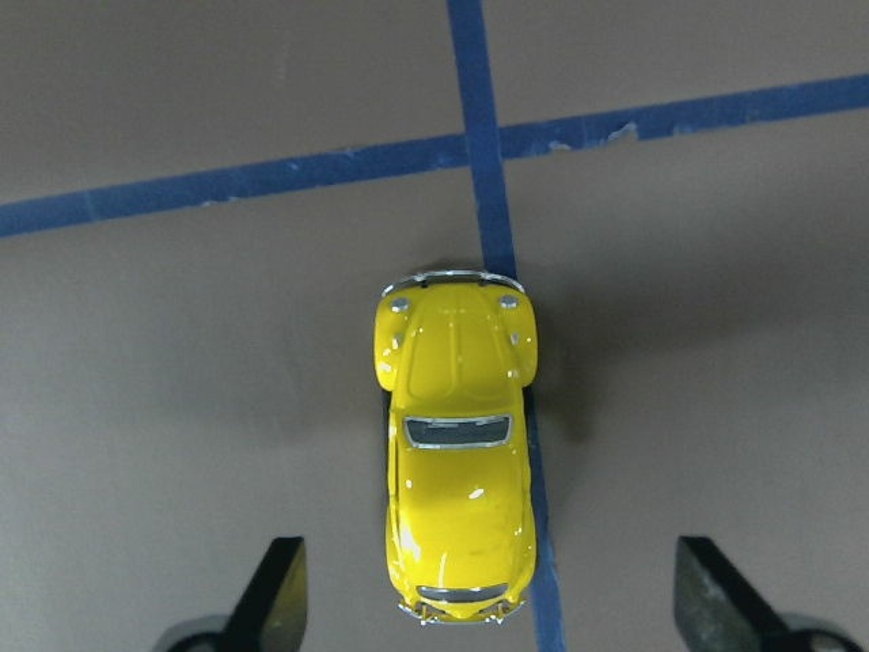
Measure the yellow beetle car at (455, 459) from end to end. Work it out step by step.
True span ~ 9.8 cm
Edges: (455, 270), (455, 621)
Apparent span = 621 - 270 = 351 px
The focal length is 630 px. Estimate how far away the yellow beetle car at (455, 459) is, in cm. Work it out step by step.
Depth = focal length * true span / apparent span = 630 * 9.8 / 351 = 17.6 cm
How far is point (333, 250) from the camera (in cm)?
18.6
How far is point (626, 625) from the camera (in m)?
0.206
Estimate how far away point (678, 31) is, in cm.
17.7
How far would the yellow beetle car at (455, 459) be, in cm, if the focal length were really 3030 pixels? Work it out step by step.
Depth = focal length * true span / apparent span = 3030 * 9.8 / 351 = 84.6 cm
